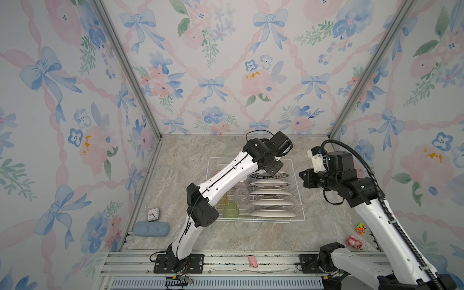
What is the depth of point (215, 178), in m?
0.52
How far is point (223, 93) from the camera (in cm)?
102.9
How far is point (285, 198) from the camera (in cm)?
92.8
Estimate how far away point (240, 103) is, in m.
1.08
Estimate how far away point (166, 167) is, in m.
1.07
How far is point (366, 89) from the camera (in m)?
0.95
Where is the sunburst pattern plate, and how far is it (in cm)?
(270, 183), 94.0 cm
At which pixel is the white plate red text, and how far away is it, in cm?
(265, 191), 84.5 cm
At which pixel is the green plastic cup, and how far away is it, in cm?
(230, 209), 79.8 cm
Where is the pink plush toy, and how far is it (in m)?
(351, 241), 0.783 m
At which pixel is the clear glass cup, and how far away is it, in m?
(242, 195), 0.840 m
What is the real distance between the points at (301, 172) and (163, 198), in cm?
69.4
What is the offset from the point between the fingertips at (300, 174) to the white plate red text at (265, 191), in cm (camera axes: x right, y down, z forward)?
-12.3, 9.3, 10.6
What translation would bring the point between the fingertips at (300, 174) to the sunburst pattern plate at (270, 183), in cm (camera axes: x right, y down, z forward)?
-8.4, 7.1, 20.0
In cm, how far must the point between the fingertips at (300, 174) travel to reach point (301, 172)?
1.6
